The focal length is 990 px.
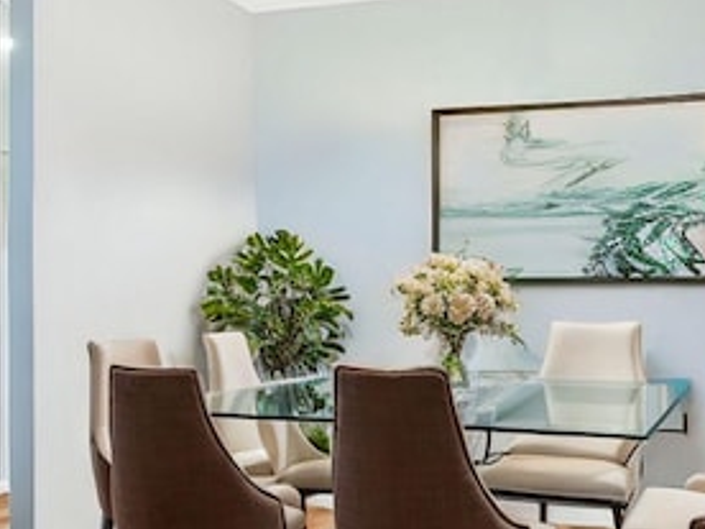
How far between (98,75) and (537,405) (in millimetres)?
2495

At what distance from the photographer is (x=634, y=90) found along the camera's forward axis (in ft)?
16.5

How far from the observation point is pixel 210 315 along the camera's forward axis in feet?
16.8

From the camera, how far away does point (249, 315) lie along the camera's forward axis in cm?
520

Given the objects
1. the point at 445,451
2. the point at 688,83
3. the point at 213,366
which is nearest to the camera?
the point at 445,451

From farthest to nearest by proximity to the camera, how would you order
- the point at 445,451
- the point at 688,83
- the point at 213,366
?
the point at 688,83
the point at 213,366
the point at 445,451

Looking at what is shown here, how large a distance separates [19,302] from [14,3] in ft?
3.98

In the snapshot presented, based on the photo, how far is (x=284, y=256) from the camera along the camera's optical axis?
17.6 feet

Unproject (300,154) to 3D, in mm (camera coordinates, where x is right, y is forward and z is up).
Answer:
(-304, 5730, 631)

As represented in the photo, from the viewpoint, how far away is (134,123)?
4.69 m

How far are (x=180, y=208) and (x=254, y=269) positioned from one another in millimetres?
537

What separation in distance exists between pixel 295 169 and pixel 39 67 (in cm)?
198

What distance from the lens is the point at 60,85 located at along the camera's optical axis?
4.13m

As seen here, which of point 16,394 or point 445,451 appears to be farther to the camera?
point 16,394

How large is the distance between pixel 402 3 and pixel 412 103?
56 cm

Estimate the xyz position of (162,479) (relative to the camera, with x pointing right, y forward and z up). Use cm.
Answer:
(-51, 261, -57)

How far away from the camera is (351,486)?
2369 mm

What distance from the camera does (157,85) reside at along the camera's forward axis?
489 cm

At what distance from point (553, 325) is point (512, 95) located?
1.31 m

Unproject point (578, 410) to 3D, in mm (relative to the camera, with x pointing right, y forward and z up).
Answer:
(694, 3027, -449)

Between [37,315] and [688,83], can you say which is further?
[688,83]

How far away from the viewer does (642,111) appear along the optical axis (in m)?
4.98

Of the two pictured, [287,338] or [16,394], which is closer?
[16,394]
